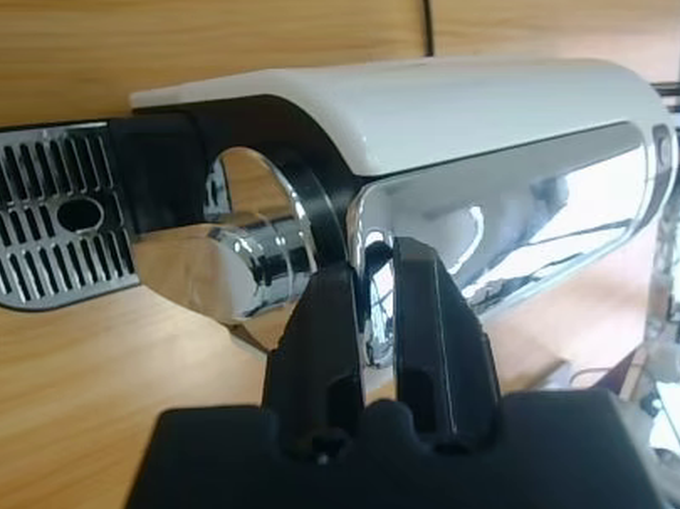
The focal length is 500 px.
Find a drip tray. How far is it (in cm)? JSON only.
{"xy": [27, 202], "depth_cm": 22.2}
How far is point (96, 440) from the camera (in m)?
0.294
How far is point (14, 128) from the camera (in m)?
0.214
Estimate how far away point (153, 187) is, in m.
0.236
